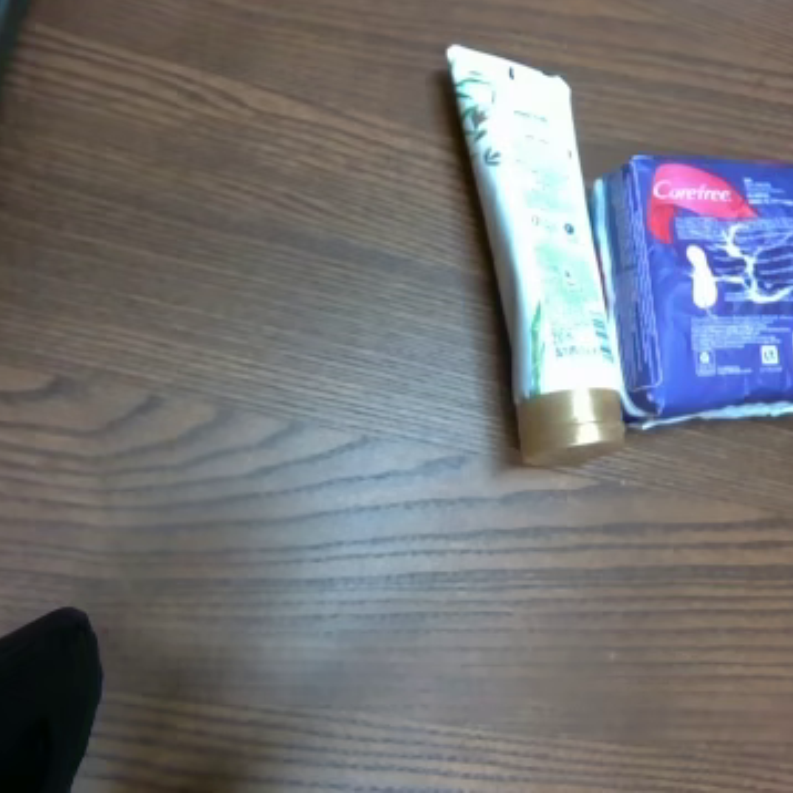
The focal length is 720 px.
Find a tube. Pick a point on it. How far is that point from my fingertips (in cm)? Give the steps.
Where the fingertips would meet: pixel (457, 651), depth ~ 9.5 cm
Tube: pixel (512, 98), depth ~ 35.9 cm
Forward = object depth - fingertip depth = 35.9 - 9.5 = 26.4 cm
Right of the fingertips ~ 2.5 cm
Down from the fingertips ~ -18.3 cm
Total distance = sqrt(forward**2 + right**2 + down**2) = sqrt(26.4**2 + 2.5**2 + (-18.3)**2) = 32.2 cm
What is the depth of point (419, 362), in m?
0.35
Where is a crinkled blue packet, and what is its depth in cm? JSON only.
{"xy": [718, 231], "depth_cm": 34.0}
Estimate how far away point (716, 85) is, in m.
0.43
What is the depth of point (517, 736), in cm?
32.3
